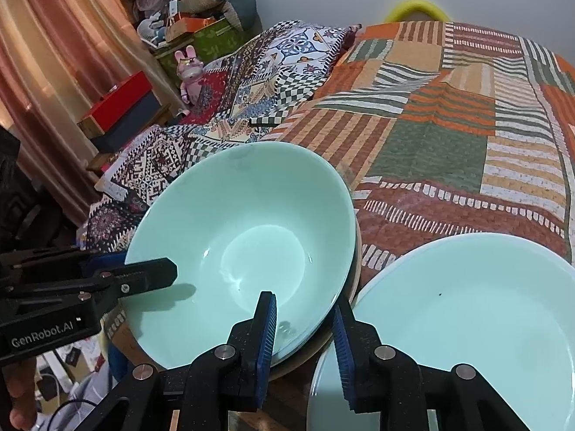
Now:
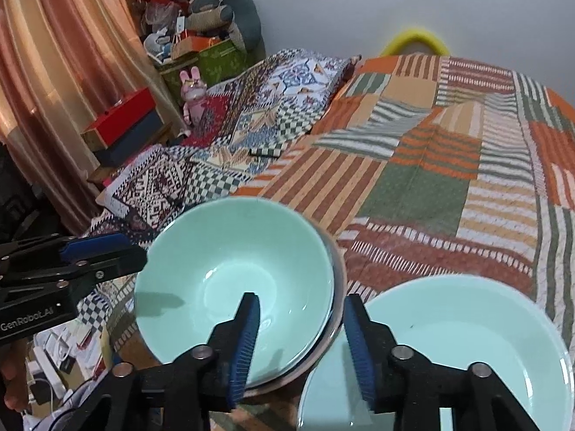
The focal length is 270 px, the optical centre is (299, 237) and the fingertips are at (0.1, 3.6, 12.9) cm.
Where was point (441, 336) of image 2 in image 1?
[473, 304]
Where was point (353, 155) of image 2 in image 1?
[359, 114]
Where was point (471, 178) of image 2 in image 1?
[489, 134]
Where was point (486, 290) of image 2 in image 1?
[520, 250]
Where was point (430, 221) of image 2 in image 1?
[449, 177]
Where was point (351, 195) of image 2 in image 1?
[359, 154]
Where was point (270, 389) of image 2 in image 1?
[276, 376]
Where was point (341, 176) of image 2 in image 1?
[348, 135]
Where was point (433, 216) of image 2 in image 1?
[453, 172]
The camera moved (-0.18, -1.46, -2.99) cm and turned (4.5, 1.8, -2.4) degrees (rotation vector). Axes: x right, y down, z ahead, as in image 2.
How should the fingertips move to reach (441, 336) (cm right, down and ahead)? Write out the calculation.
Match in image 1: (473, 304)
Lens distortion: too large to triangulate
Depth ~ 16.0 cm
Right of the camera ~ 9.9 cm
Down from the camera ~ 6.9 cm
From the fingertips = (right, down, depth) - fingertips = (9.9, 6.9, 16.0) - (0.1, 3.6, 12.9) = (9.8, 3.3, 3.1) cm
Between the fingers? no
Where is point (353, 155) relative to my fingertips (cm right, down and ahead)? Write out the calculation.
Match in image 1: (359, 114)
Lens distortion: too large to triangulate
Depth ~ 34.4 cm
Right of the camera ~ 7.2 cm
Down from the camera ~ -11.0 cm
From the fingertips = (right, down, depth) - fingertips = (7.2, -11.0, 34.4) - (0.1, 3.6, 12.9) = (7.1, -14.6, 21.5) cm
Between the fingers? no
